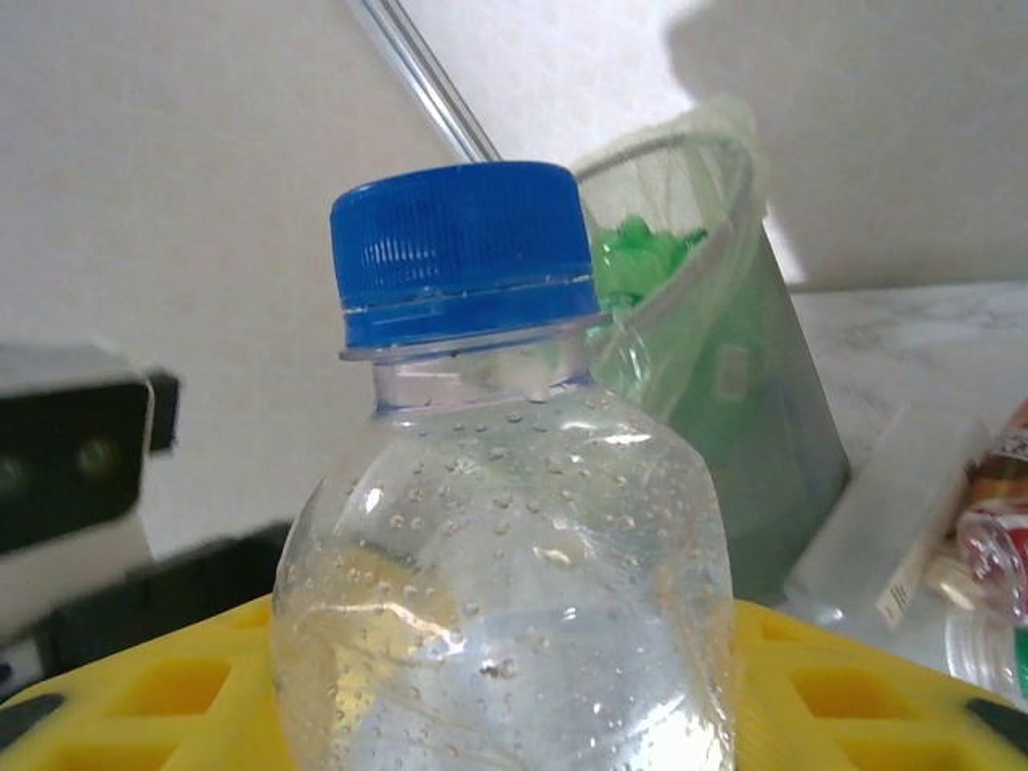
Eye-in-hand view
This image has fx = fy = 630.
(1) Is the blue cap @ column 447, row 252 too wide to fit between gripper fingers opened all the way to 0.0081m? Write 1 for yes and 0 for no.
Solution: 1
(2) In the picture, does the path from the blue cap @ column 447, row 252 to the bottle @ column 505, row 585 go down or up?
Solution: down
